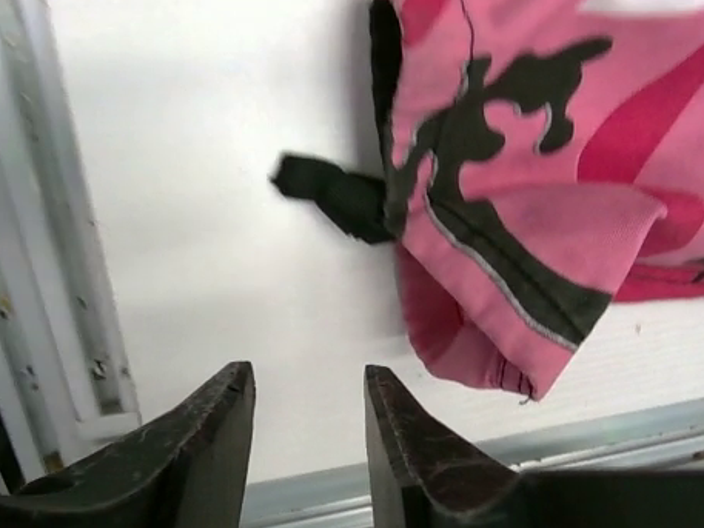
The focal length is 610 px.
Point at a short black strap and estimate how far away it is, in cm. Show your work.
Position in the image: (325, 191)
Edge pixels: (274, 173), (384, 215)
Span in the image = √((384 − 274)² + (215 − 173)²) = 118 px
True span ≈ 4.0 cm
Depth = focal length × true span ÷ span in the image = 610 × 4.0 ÷ 118 = 20.7 cm
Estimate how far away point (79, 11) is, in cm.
17.3
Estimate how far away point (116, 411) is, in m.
0.234
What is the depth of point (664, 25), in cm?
18.4
